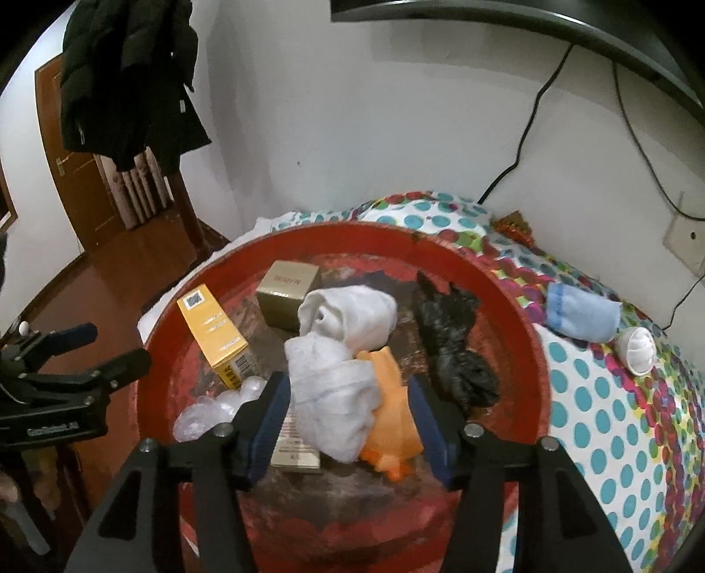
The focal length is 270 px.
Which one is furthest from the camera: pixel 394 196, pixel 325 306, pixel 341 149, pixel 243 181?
pixel 243 181

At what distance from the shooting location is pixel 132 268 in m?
1.43

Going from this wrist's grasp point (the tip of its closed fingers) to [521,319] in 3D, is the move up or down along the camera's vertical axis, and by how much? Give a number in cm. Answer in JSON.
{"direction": "up", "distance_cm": 2.4}

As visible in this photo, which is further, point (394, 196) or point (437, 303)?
point (394, 196)

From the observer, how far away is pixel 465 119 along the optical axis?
297mm

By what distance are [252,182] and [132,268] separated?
4.393 ft

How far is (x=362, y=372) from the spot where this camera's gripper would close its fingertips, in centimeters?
0.8

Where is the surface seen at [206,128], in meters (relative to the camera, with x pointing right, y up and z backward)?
(-0.568, 0.710, -0.817)

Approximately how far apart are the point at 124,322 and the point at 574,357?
1703 mm

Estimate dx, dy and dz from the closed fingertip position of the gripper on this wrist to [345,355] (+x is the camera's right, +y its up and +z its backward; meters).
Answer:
(-0.002, 0.009, -0.013)

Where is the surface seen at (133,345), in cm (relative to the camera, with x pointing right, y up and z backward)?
(-102.9, -20.1, -99.2)

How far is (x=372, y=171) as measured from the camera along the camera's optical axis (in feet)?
1.56

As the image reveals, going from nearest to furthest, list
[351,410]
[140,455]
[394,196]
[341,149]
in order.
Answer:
[140,455] → [351,410] → [394,196] → [341,149]

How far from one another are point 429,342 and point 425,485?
0.11m

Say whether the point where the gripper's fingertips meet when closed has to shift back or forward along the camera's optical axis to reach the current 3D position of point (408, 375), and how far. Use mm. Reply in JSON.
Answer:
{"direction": "forward", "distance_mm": 75}

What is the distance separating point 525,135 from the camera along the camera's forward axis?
0.797ft

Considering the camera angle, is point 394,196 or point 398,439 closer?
point 398,439

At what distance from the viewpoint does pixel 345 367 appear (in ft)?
0.43

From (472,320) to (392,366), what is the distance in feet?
0.24

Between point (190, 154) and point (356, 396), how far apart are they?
4.932 feet

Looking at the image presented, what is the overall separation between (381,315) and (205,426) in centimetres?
14.1

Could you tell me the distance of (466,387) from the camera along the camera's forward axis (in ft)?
0.51

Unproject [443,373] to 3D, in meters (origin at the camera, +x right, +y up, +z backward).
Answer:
(0.064, -0.046, -0.170)

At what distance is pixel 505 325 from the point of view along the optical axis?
207 millimetres

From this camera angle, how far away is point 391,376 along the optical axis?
16.2cm

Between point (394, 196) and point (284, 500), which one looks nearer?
point (284, 500)

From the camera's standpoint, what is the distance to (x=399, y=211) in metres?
0.34
